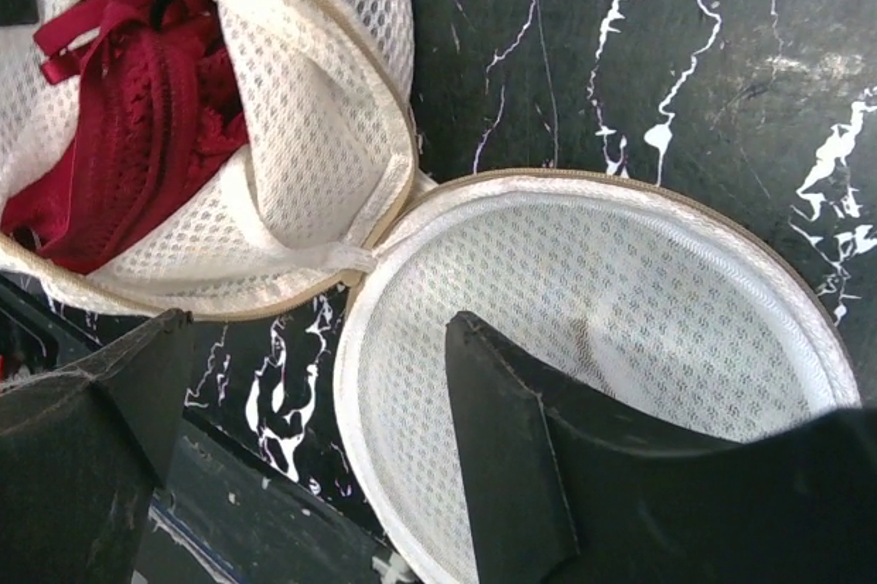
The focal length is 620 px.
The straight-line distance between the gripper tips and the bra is 0.09 metres.
